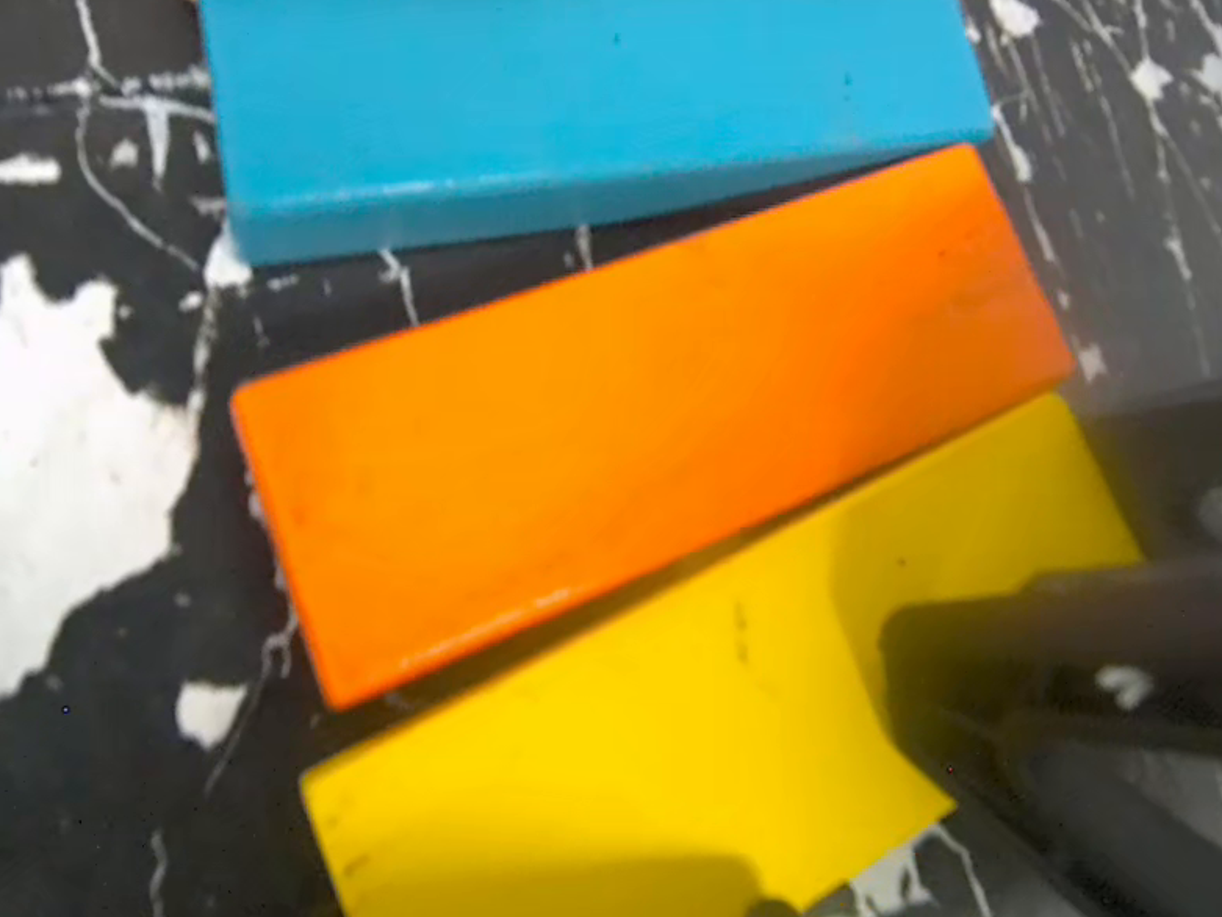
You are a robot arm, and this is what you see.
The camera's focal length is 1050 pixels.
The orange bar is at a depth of 91 mm.
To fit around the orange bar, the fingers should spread 26 mm.
